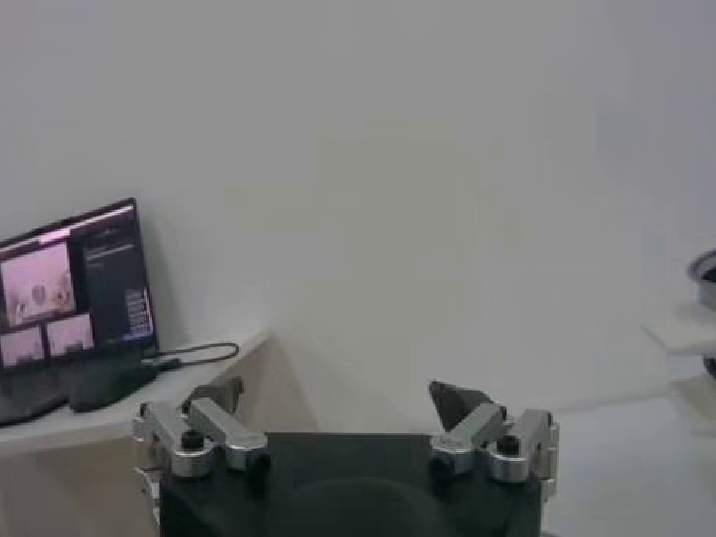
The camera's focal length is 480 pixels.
whether point <480, 22> is farther from the viewer than point <15, 272> -> No
What depth does the camera see point <423, 116> at? -> 67.5 centimeters
At what distance from the camera does point <588, 86> appear? -> 63.4 centimeters
Does point <649, 186> appear closer to the camera than point <98, 467> in this picture? -> Yes
How far is point <226, 247> from where the picture was taken? -> 75.1 centimeters
What's the as-the-crow-flies distance from point <423, 116> to point <649, 186>? -> 29.9 centimeters
